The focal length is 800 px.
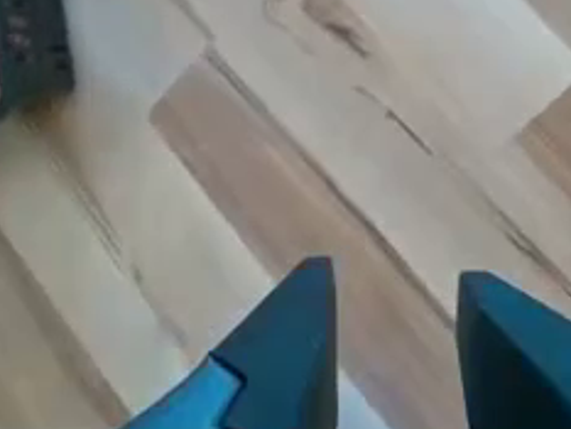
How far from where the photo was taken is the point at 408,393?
28.0 cm

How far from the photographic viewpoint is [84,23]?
0.324 metres

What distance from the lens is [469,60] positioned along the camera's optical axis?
10.16 inches

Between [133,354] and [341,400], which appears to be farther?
[133,354]

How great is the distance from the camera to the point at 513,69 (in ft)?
0.827

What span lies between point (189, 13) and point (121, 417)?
16.5cm

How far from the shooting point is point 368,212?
0.279 meters

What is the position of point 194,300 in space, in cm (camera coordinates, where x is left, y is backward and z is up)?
(3.4, -31.4, -3.3)

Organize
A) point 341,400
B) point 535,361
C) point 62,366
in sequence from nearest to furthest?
point 535,361
point 341,400
point 62,366

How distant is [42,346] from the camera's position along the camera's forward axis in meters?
0.350

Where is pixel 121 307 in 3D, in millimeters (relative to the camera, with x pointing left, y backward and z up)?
(66, -330, -37)

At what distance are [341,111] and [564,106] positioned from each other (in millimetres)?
76

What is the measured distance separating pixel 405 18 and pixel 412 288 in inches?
3.64

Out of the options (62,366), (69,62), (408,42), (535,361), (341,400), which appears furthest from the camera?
(62,366)

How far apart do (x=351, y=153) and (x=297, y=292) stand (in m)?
0.189

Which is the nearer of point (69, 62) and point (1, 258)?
point (69, 62)

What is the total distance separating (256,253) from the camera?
0.986 ft

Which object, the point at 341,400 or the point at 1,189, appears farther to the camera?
the point at 1,189

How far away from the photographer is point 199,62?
0.303 meters

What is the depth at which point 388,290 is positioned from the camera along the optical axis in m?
0.279

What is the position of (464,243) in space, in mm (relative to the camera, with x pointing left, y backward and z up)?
(-60, -266, -10)

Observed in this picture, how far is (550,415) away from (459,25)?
205 mm

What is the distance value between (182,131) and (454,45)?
110 millimetres
